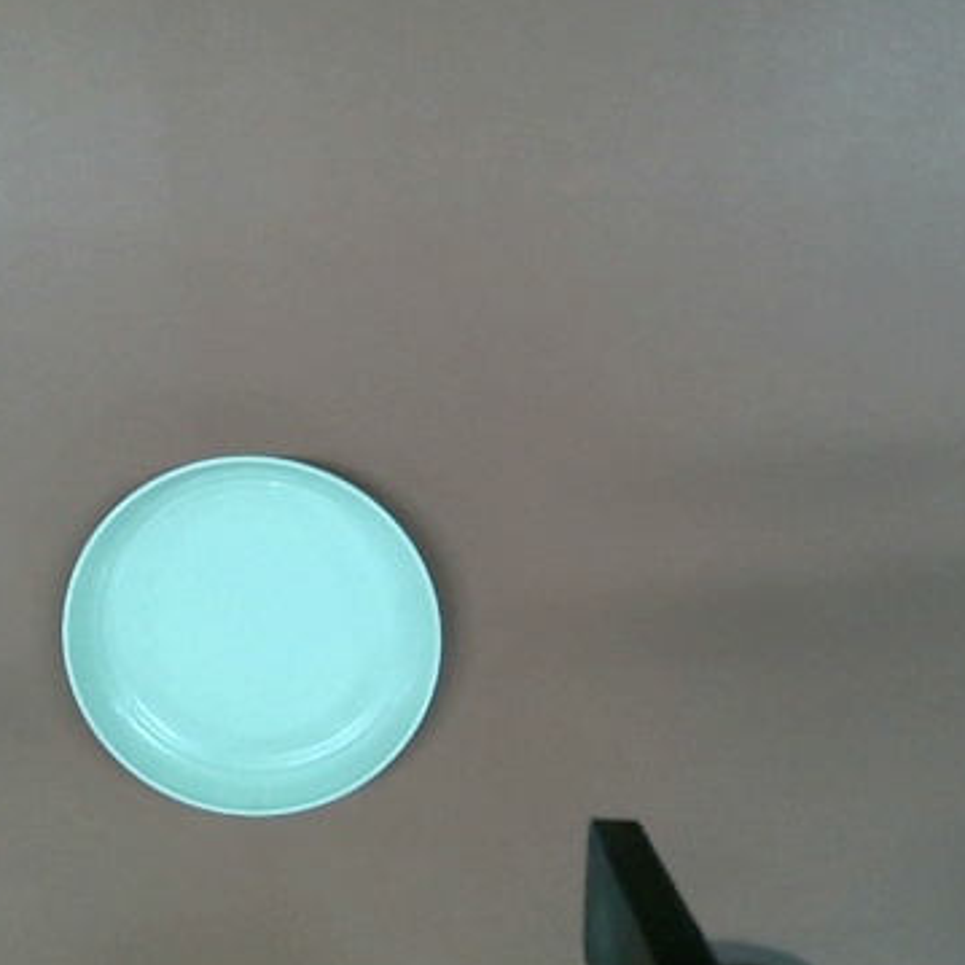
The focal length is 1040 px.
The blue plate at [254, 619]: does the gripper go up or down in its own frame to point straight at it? down
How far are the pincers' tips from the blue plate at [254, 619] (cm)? 40
